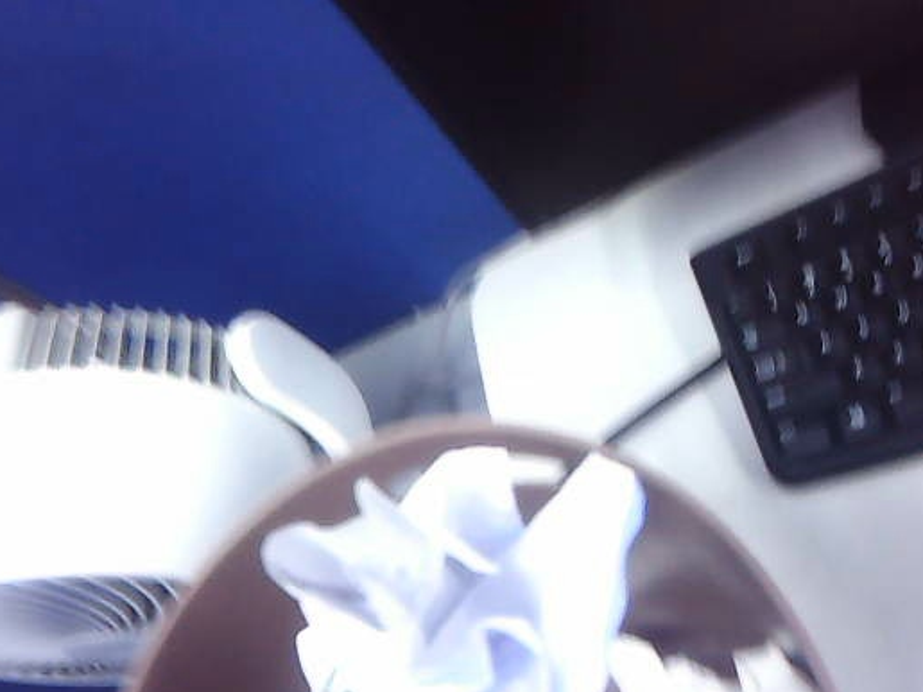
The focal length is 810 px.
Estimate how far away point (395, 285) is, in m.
0.618
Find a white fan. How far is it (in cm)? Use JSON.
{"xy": [92, 445], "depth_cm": 36.4}
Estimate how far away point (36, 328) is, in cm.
39.4
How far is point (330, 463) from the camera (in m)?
0.236
